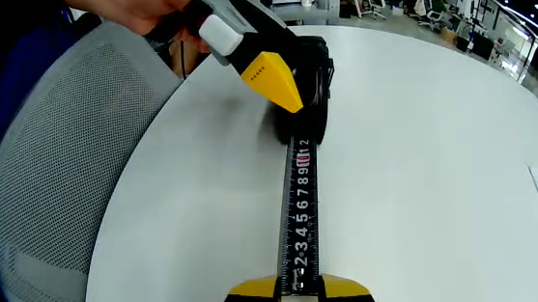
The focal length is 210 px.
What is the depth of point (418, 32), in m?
2.804
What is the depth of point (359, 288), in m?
0.084
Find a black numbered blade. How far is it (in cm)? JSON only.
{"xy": [299, 213], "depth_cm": 13.7}
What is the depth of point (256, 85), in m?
0.129
